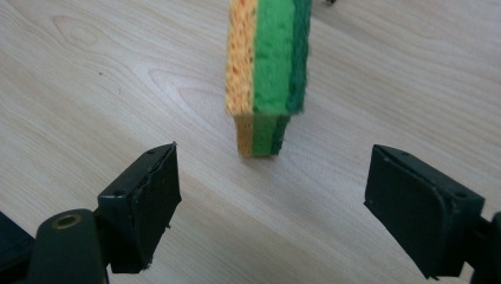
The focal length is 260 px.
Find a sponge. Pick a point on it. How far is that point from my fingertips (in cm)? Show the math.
Where the fingertips would meet: pixel (270, 156), depth ≈ 11.2 cm
Sponge: pixel (268, 21), depth ≈ 8.0 cm
Ahead = object depth - fingertip depth = 8.0 - 11.2 = -3.2 cm
Right of the fingertips ≈ -0.3 cm
Down from the fingertips ≈ -4.4 cm
Distance = sqrt(ahead^2 + right^2 + down^2) = sqrt((-3.2)^2 + (-0.3)^2 + (-4.4)^2) = 5.4 cm
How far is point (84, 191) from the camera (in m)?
0.171
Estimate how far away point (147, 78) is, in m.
0.190
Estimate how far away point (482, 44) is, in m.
0.183
